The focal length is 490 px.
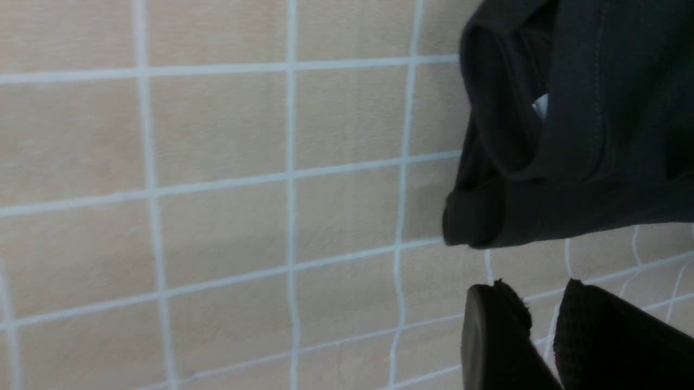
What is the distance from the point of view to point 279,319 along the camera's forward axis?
0.661ft

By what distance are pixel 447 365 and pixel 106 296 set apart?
0.163 meters

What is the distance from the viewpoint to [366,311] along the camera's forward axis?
0.715ft

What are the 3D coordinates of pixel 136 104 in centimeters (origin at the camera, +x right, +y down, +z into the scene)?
(-6.7, -3.1, 15.6)

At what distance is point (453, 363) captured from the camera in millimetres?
250

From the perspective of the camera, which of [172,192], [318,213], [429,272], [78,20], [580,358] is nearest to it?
[580,358]

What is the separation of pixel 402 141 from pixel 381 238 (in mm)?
42

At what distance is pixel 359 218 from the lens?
200mm

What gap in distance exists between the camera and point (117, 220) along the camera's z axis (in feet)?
0.540

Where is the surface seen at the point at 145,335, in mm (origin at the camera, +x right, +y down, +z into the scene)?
(-76, 50, 182)

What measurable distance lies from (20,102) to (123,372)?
0.332 ft

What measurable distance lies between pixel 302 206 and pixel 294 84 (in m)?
0.046

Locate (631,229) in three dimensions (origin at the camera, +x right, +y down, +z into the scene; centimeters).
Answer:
(15.3, 1.5, 26.7)

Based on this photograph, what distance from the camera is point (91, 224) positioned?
6.38 inches

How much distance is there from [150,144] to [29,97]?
0.116 ft

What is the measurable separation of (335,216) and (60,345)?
0.351 ft

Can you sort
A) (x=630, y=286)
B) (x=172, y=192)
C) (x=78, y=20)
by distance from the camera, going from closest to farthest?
1. (x=78, y=20)
2. (x=172, y=192)
3. (x=630, y=286)

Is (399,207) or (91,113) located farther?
(399,207)

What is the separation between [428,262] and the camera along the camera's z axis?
0.222 meters

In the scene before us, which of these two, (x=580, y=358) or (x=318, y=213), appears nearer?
(x=580, y=358)

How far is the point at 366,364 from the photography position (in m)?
0.228

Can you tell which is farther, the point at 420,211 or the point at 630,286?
the point at 630,286

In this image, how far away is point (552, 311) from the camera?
0.266 metres
